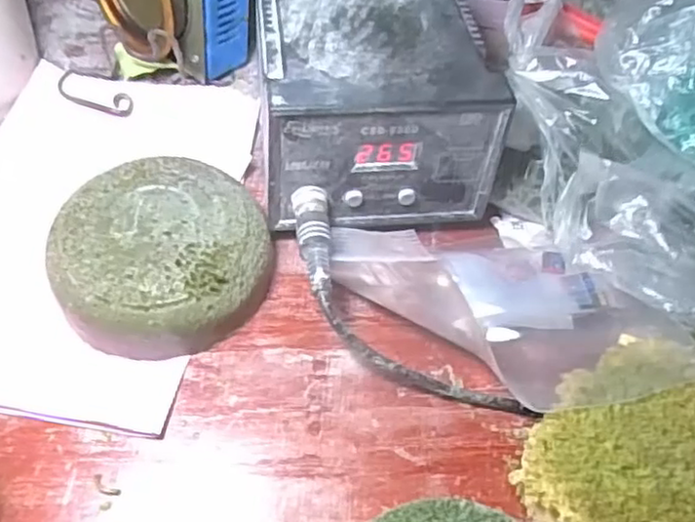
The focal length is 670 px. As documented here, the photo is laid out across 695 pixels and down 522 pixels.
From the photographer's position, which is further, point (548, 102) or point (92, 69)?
point (92, 69)

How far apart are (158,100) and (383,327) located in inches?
8.03

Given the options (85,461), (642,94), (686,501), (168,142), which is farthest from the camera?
(168,142)

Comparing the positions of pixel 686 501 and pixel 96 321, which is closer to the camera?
pixel 686 501

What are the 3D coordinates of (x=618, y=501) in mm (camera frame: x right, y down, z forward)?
(102, 91, 254)

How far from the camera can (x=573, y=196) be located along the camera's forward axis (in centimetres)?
33.5

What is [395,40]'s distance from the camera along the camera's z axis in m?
0.329

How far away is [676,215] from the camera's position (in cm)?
32.1

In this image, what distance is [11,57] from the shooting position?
0.374 metres

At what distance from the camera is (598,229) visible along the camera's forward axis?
1.087ft

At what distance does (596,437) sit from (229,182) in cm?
20.8

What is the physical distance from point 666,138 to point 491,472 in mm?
189

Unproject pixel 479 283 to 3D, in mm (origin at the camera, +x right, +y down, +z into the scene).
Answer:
(66, 11, 335)

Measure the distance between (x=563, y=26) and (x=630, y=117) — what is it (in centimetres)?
7.1

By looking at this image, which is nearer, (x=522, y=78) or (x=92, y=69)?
(x=522, y=78)

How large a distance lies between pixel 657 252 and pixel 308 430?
0.182 metres

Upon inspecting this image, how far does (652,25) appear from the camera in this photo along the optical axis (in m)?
0.331

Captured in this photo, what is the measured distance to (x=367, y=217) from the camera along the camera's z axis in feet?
1.165

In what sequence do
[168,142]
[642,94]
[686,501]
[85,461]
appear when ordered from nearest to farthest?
[686,501]
[85,461]
[642,94]
[168,142]

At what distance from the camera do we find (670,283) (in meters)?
0.322

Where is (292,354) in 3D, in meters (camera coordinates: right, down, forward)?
(-0.027, 0.046, 0.327)

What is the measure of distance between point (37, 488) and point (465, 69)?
0.267 metres

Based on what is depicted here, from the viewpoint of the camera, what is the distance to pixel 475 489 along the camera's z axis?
0.297 m
